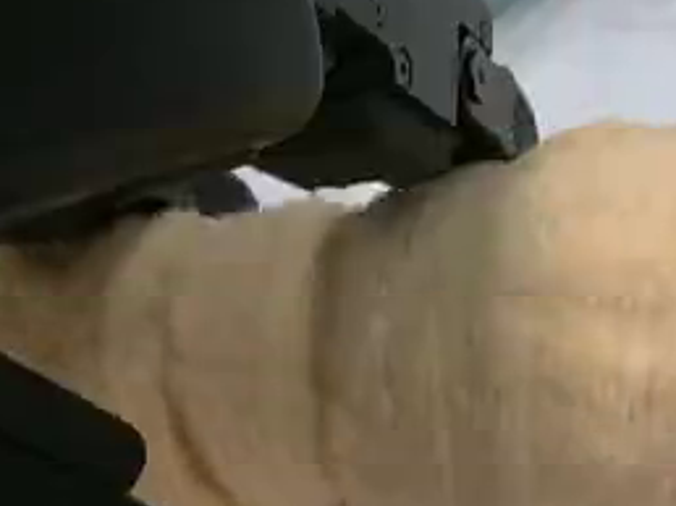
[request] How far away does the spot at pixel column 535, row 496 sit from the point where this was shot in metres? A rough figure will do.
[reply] 0.13 m
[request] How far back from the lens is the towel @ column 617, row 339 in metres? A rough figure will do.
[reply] 0.13 m
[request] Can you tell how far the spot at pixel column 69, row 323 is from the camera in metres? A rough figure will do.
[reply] 0.14 m
